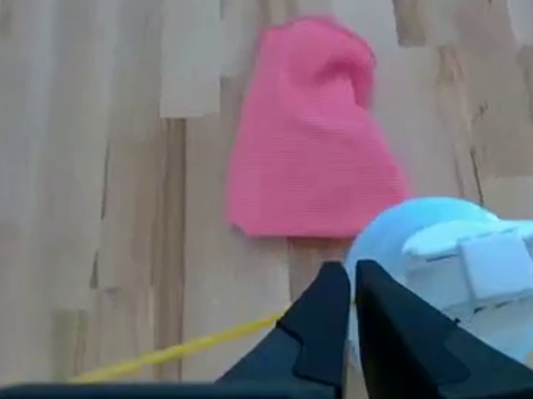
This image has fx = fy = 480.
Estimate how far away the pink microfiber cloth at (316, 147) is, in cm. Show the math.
Actual span ≈ 14.3 cm
Endpoints: (316, 17), (316, 238)
Apparent span = 238 - 17 = 221 px
Depth = focal length × actual span / apparent span = 480 × 14.3 / 221 = 31.1 cm
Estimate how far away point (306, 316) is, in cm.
7.7
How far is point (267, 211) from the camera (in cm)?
30.3
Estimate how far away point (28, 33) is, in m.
0.365
